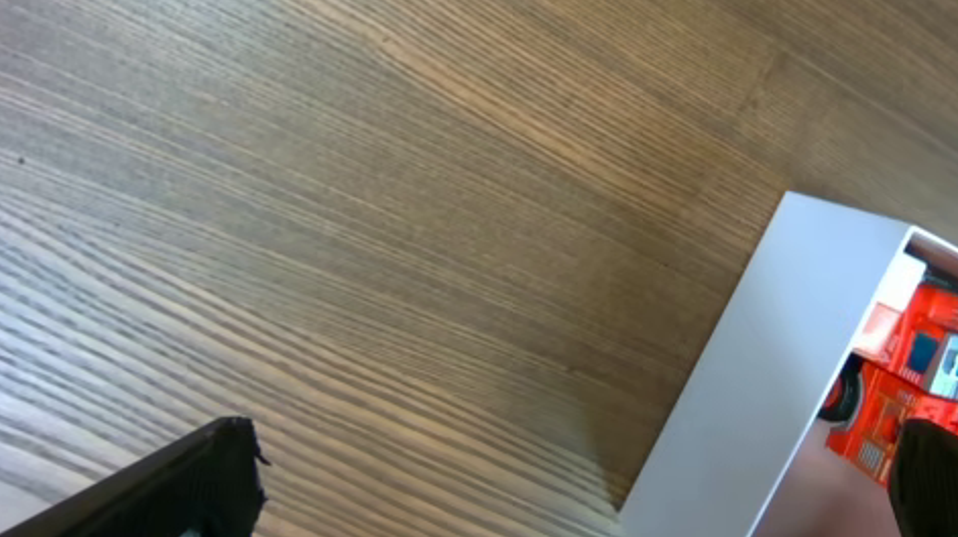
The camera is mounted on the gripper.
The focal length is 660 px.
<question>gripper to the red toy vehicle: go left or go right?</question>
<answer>right</answer>
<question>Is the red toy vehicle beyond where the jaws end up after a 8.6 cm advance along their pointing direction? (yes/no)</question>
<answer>yes</answer>
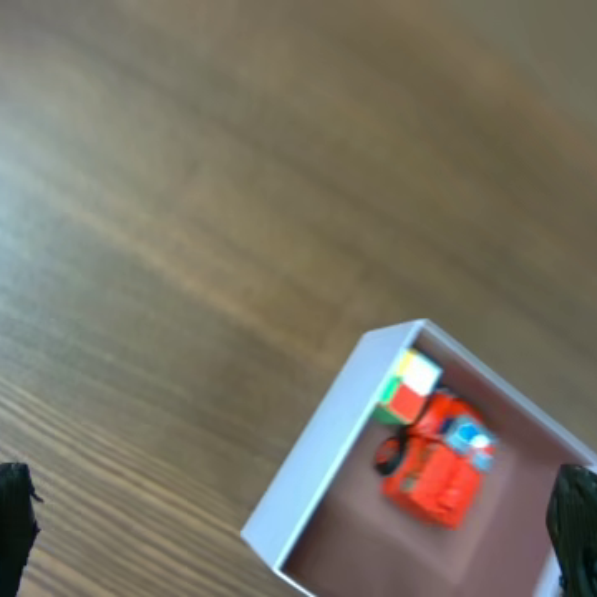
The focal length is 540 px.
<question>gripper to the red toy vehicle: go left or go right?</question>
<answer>right</answer>
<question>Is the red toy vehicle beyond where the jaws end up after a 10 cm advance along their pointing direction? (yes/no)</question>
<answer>yes</answer>
